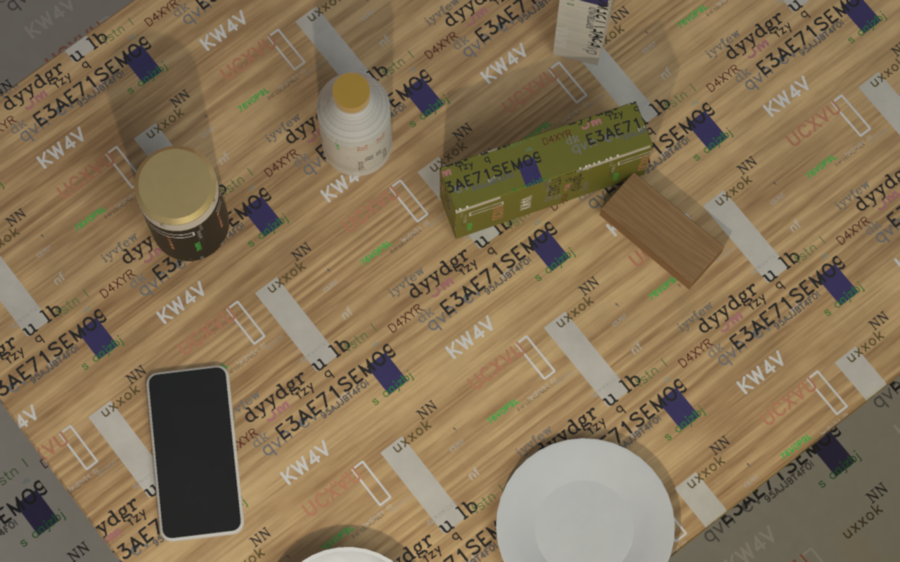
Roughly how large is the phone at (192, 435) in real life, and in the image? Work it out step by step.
Actual span ≈ 14.1 cm
Edge pixels: (185, 369), (203, 537)
Span in pixels = sqrt((203 - 185)^2 + (537 - 369)^2) = 169 px
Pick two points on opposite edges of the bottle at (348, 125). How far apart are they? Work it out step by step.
Actual span ≈ 5.8 cm
Edge pixels: (320, 130), (390, 118)
Span in pixels = sqrt((390 - 320)^2 + (130 - 118)^2) = 71 px
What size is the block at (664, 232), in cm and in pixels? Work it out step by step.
Actual span ≈ 10.0 cm
Edge pixels: (616, 192), (707, 268)
Span in pixels = sqrt((707 - 616)^2 + (268 - 192)^2) = 119 px
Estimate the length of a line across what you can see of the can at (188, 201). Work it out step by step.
Actual span ≈ 6.4 cm
Edge pixels: (143, 216), (220, 191)
Span in pixels = sqrt((220 - 143)^2 + (216 - 191)^2) = 81 px
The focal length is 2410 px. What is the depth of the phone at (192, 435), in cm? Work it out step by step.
Depth = focal length * actual span / span in pixels = 2410 * 14.1 / 169 = 201.1 cm
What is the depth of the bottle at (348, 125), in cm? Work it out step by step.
Depth = focal length * actual span / span in pixels = 2410 * 5.8 / 71 = 196.9 cm
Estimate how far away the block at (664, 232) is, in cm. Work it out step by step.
Depth = focal length * actual span / span in pixels = 2410 * 10.0 / 119 = 202.5 cm
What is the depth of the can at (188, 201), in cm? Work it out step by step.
Depth = focal length * actual span / span in pixels = 2410 * 6.4 / 81 = 190.4 cm
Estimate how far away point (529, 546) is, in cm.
196.2
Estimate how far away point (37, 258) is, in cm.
203.1
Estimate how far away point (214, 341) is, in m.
2.01
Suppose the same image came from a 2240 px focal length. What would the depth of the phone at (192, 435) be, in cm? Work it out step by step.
Depth = focal length * actual span / span in pixels = 2240 * 14.1 / 169 = 186.9 cm
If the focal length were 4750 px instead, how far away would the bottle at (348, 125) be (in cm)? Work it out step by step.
Depth = focal length * actual span / span in pixels = 4750 * 5.8 / 71 = 388.0 cm
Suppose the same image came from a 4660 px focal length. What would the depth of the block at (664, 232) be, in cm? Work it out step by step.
Depth = focal length * actual span / span in pixels = 4660 * 10.0 / 119 = 391.6 cm
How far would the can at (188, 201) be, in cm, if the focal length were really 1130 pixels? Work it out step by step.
Depth = focal length * actual span / span in pixels = 1130 * 6.4 / 81 = 89.3 cm
